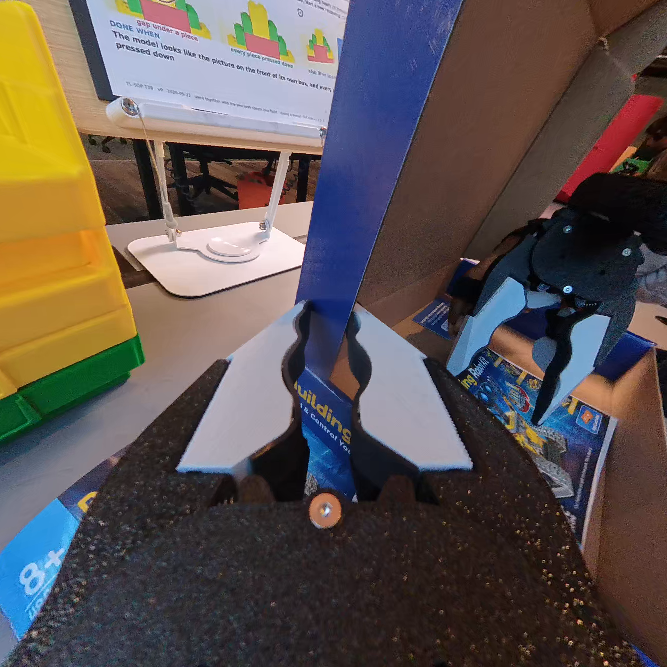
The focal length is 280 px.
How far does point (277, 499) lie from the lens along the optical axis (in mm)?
164

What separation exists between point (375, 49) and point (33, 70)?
137mm

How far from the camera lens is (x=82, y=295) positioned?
15.1cm

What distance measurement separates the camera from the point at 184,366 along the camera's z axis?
0.800 feet

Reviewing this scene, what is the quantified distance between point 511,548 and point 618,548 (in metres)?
0.201

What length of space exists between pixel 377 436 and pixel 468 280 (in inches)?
9.32

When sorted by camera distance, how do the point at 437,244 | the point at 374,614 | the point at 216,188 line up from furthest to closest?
1. the point at 216,188
2. the point at 437,244
3. the point at 374,614

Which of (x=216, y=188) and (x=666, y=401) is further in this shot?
(x=216, y=188)

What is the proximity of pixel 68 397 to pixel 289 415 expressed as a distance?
0.597 feet

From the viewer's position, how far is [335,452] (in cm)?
19.5

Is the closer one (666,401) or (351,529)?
(351,529)

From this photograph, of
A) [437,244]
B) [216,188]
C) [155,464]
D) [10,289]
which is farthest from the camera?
[216,188]

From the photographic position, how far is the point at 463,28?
0.113m

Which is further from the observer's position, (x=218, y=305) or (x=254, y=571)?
(x=218, y=305)

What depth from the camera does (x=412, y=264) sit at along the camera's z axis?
0.252 metres

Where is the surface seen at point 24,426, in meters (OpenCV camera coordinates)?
(-0.175, 0.053, 0.158)

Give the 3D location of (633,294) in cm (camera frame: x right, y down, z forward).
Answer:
(22.4, -2.9, 20.9)

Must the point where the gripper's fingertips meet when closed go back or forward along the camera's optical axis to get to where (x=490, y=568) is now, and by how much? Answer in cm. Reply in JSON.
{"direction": "back", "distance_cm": 10.8}

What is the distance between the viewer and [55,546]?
0.130m

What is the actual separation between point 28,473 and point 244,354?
7.13 inches

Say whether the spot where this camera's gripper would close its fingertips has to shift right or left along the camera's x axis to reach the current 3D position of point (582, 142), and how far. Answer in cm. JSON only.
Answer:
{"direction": "right", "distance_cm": 24.5}

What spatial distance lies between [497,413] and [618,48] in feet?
0.989

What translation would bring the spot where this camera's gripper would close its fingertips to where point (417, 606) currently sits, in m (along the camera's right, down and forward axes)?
(0.012, 0.055, -0.111)

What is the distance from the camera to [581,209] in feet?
0.663

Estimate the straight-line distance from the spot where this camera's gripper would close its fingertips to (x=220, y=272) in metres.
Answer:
0.262

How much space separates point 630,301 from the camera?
0.210 meters

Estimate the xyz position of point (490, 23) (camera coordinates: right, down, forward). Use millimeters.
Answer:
(69, -136, 123)
